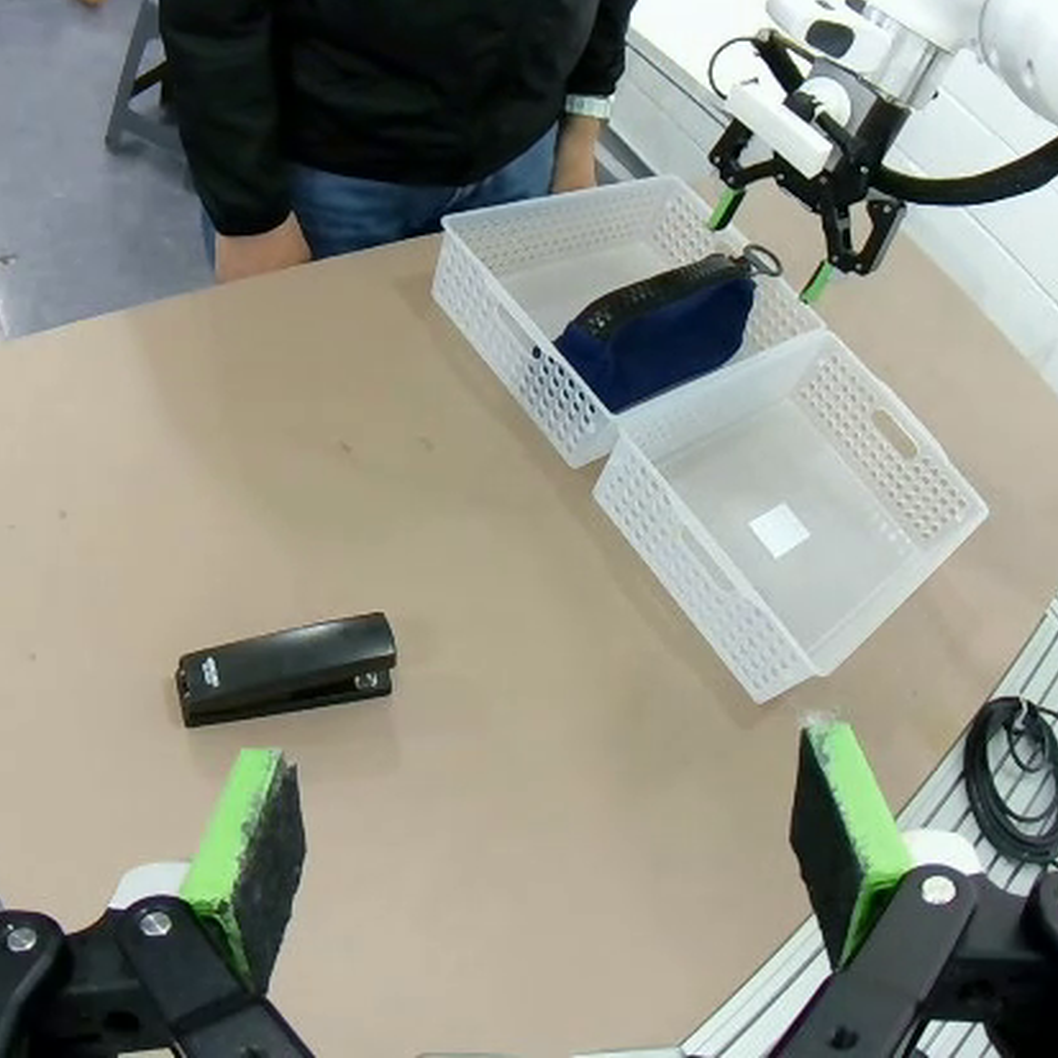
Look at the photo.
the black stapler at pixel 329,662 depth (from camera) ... 47 cm
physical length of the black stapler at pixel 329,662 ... 12 cm
